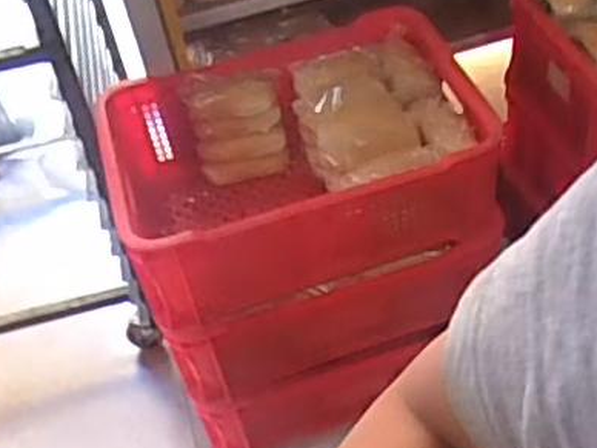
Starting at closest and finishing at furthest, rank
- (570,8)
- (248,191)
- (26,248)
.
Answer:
1. (570,8)
2. (248,191)
3. (26,248)

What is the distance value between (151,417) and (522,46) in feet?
2.836

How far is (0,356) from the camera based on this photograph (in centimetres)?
157.1

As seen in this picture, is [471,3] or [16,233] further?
[16,233]

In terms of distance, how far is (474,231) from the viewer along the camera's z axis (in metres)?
1.191

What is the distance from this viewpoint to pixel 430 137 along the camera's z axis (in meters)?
1.144

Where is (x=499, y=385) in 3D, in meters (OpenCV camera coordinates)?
(0.067, 0.054, 0.287)

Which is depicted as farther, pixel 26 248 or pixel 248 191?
pixel 26 248

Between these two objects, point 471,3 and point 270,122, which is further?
point 471,3

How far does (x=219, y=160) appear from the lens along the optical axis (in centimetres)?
133.4

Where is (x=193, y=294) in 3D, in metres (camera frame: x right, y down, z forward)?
(-0.136, 0.092, 1.125)

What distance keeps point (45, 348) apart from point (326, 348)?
1.894ft

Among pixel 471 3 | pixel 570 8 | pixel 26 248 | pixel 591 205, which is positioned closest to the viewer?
pixel 591 205

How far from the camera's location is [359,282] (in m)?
1.220

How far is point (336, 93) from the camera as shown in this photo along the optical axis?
1.213 meters

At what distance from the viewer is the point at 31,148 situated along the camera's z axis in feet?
6.440

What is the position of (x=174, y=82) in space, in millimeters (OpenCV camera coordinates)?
(-179, -205, 1264)

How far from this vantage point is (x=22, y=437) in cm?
148.4

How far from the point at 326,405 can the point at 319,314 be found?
218 mm

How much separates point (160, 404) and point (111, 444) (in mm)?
103

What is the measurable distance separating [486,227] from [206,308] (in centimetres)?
40.0

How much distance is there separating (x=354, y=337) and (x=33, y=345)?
2.066 feet

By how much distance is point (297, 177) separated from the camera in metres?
1.378
